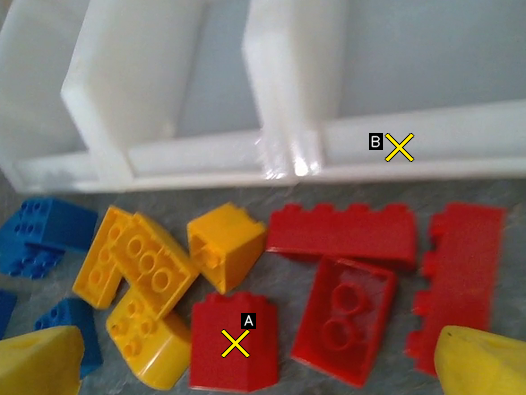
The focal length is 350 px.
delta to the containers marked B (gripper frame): Right by 5.8 centimetres / up by 3.3 centimetres / forward by 7.3 centimetres
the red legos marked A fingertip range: 6.9 centimetres
